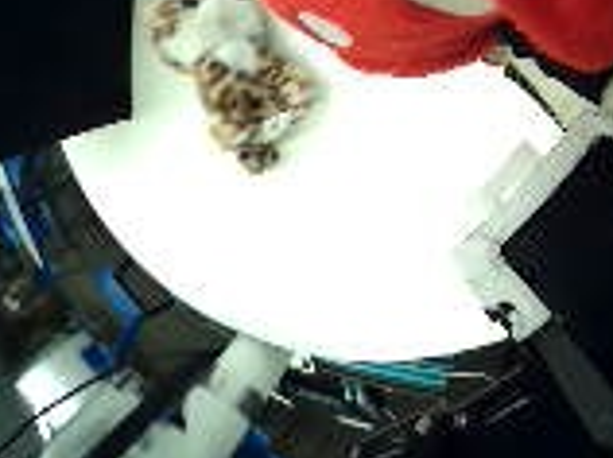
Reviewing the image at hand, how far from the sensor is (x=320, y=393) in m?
0.826

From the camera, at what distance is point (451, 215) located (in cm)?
21.1

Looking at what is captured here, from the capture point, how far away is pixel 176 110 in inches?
11.64

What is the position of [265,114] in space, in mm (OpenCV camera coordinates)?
(-29, -74, 184)

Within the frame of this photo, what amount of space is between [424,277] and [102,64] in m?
0.412

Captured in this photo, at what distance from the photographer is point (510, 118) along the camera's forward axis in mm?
153

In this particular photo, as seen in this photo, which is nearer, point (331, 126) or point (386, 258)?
point (331, 126)

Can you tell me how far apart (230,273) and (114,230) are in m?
0.322

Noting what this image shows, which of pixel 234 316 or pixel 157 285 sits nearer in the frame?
pixel 234 316

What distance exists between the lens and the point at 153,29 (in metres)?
0.167

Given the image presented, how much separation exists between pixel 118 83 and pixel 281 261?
29.1cm

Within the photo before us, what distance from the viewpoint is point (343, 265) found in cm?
29.3

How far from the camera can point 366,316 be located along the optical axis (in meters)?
0.318

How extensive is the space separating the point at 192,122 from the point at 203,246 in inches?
6.73

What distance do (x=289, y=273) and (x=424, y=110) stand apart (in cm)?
23.1

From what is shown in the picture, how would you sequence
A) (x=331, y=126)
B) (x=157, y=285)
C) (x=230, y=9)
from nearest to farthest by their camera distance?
1. (x=230, y=9)
2. (x=331, y=126)
3. (x=157, y=285)

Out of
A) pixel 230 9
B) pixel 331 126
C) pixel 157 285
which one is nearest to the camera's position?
pixel 230 9

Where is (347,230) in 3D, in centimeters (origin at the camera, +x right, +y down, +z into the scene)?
(3.7, 0.3, 26.8)

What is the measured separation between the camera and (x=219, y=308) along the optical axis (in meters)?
0.470

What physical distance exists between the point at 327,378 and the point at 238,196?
29.96 inches

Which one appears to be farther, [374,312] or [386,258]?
[374,312]

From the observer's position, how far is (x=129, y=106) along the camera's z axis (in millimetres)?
332

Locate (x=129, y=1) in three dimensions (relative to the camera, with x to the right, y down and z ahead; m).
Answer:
(-0.223, -0.243, 0.248)
